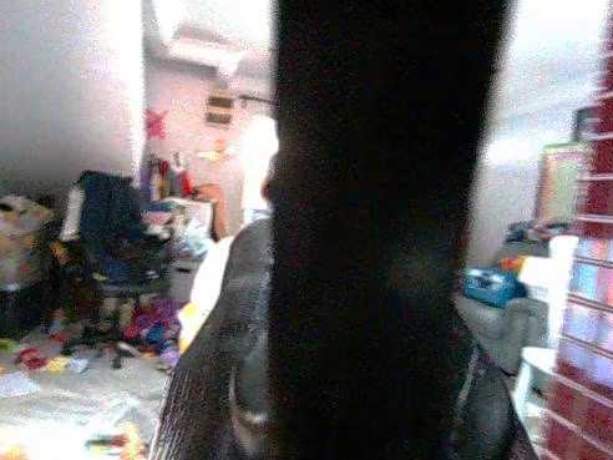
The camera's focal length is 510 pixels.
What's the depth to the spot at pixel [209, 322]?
approx. 7.3 cm

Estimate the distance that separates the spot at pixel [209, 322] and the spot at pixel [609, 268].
approx. 64.3 cm

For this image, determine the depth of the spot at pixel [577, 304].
approx. 64.1 cm

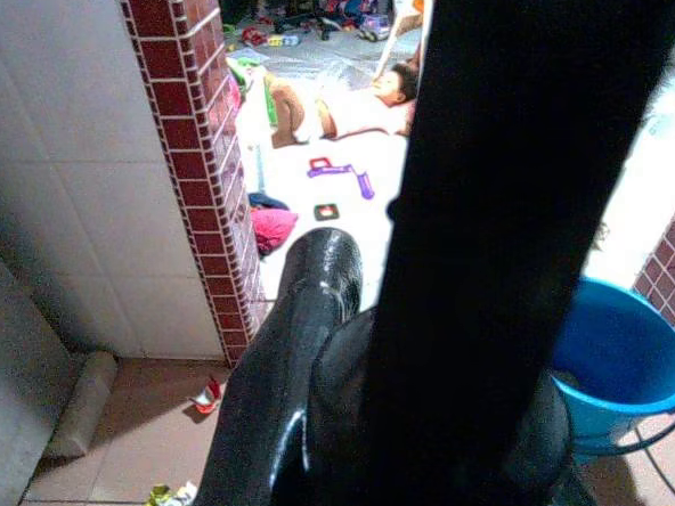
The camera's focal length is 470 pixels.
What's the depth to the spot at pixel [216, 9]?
approx. 69.1 cm

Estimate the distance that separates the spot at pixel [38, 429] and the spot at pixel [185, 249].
approx. 39.9 cm

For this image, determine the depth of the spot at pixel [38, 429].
approx. 79.5 cm

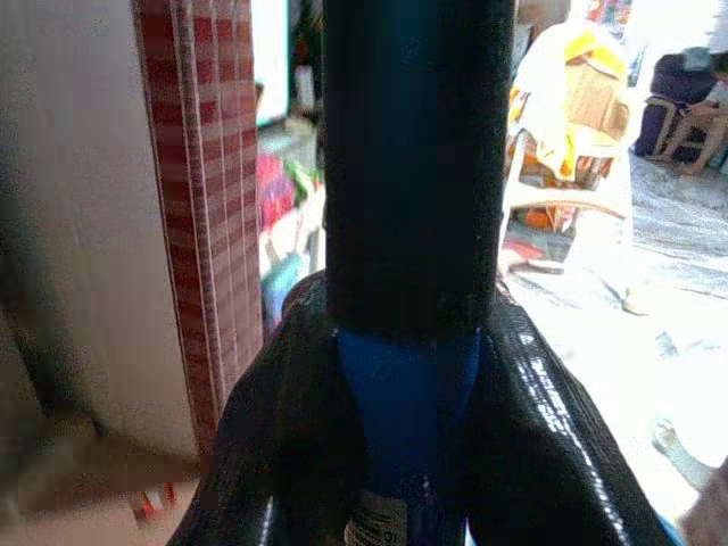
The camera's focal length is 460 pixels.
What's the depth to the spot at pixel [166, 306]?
approx. 75.5 cm

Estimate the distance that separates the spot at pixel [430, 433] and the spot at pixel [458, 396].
approx. 0.7 cm

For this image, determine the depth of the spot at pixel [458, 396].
approx. 6.2 cm

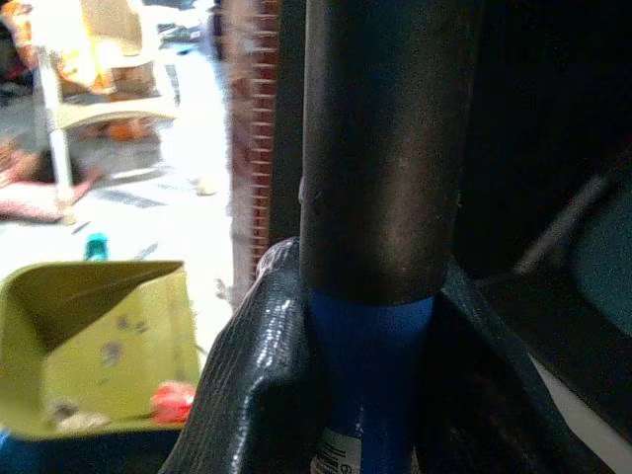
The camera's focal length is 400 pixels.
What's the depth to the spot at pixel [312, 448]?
approx. 6.4 cm

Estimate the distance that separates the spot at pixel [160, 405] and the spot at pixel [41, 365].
approx. 18.8 cm

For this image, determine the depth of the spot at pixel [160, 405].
approx. 62.5 cm

